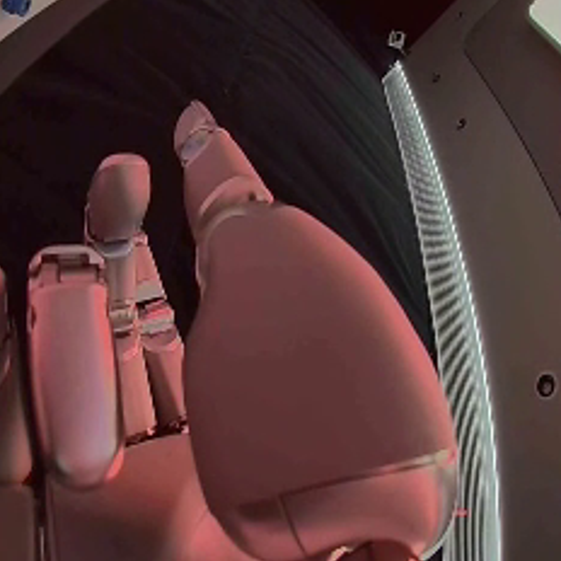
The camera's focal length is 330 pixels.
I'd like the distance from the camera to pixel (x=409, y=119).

Seen from the camera, pixel (x=409, y=119) lies at a depth of 237 centimeters.

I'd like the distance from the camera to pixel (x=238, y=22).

Seen from the camera, pixel (x=238, y=22) lies at a depth of 142 centimeters.

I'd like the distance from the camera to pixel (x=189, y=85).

Seen from the camera, pixel (x=189, y=85) lies at a depth of 102 centimeters.

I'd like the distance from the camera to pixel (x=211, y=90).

Seen from the camera, pixel (x=211, y=90) lies at a depth of 110 centimeters.

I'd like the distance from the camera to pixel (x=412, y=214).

Seen from the camera, pixel (x=412, y=214) lies at a depth of 205 centimeters.

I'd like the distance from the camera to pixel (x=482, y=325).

Seen from the camera, pixel (x=482, y=325) lies at a depth of 144 centimeters.

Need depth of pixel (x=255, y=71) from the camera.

The camera sees pixel (x=255, y=71) at a depth of 136 centimeters.

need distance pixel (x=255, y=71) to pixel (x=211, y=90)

A straight line from pixel (x=255, y=71) to pixel (x=211, y=90) would be 36 centimeters long.

